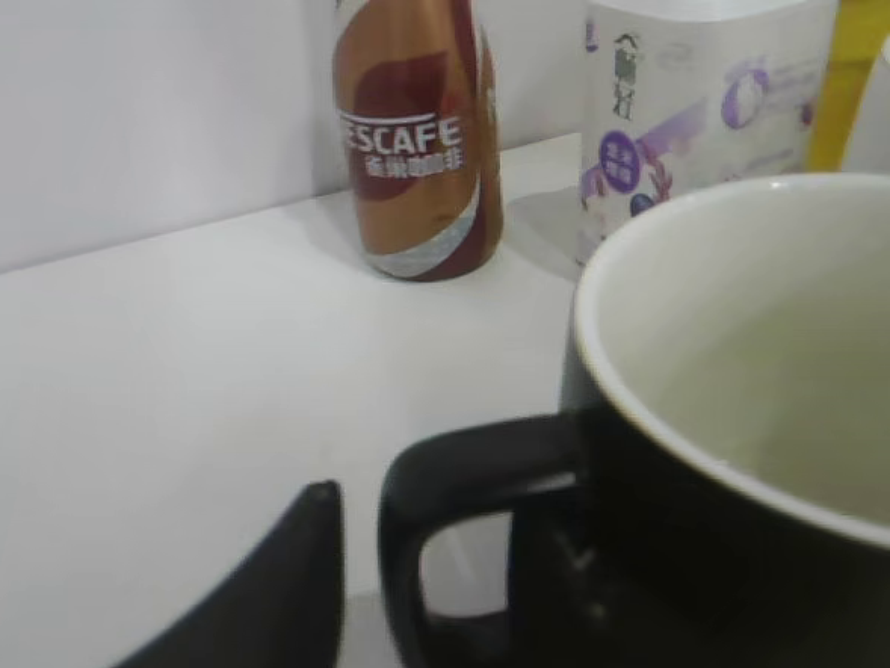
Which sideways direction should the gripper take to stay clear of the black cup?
Left.
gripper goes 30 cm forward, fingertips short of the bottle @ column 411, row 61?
No.
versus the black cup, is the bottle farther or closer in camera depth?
Farther.
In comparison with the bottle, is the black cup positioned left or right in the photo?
Right.
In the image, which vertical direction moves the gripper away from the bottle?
Down.
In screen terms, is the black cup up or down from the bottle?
Down.
